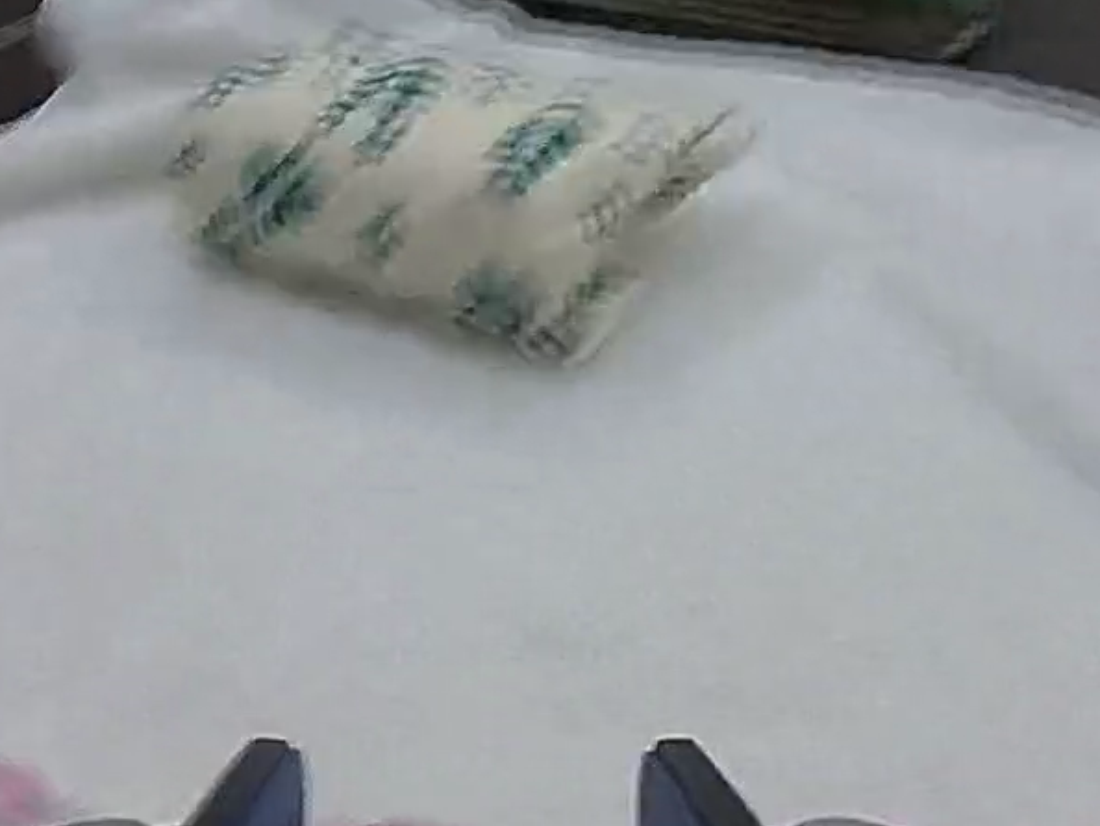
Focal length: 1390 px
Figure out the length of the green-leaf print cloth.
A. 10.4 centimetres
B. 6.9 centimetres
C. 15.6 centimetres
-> C. 15.6 centimetres
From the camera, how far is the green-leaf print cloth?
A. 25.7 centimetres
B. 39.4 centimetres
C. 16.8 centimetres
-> B. 39.4 centimetres
